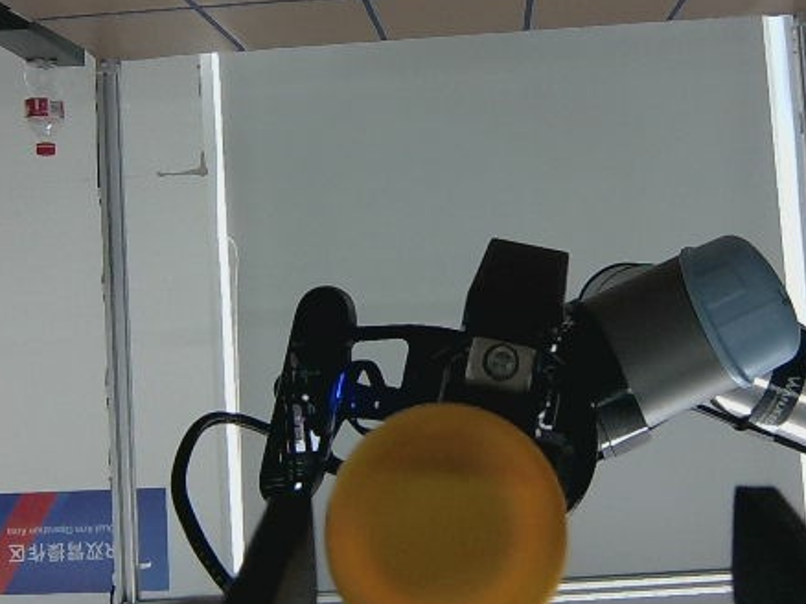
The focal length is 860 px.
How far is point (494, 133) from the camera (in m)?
2.54
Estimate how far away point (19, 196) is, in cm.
259.0
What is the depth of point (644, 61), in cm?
251.4
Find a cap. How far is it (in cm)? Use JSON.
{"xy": [444, 531], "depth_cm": 14.6}
